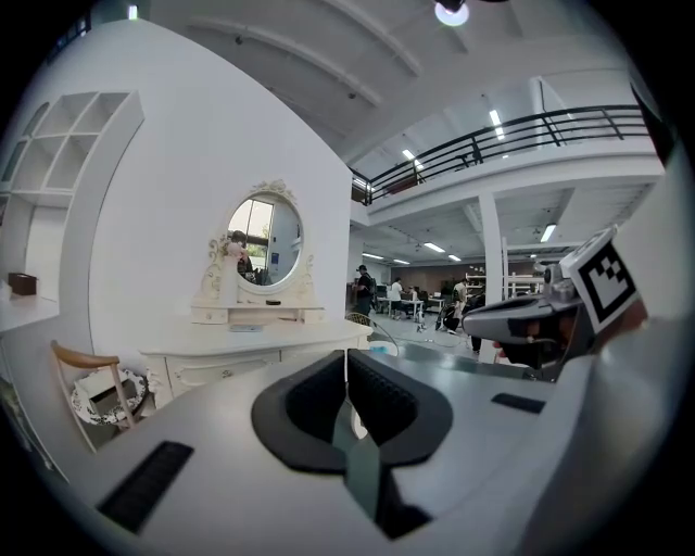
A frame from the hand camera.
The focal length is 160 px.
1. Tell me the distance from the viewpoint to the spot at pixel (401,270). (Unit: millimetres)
roughly 5760 millimetres
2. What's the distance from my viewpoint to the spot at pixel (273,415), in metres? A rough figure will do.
roughly 0.05 metres
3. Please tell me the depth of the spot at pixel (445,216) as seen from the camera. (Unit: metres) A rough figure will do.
roughly 3.09 metres
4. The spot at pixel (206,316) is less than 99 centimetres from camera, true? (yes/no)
yes
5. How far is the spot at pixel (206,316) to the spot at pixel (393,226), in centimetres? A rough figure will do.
roughly 420 centimetres
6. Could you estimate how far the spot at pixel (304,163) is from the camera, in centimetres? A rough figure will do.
roughly 103 centimetres
